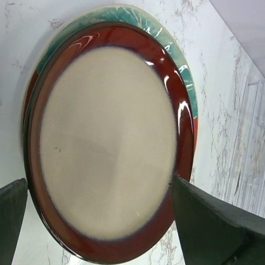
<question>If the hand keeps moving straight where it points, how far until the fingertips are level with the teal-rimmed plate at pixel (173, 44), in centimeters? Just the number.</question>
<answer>17.0</answer>
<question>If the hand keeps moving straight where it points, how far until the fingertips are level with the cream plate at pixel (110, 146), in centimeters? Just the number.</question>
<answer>6.8</answer>
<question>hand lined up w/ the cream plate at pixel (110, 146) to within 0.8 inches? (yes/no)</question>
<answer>no</answer>
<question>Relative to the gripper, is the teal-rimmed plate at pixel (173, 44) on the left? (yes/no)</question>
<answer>no</answer>
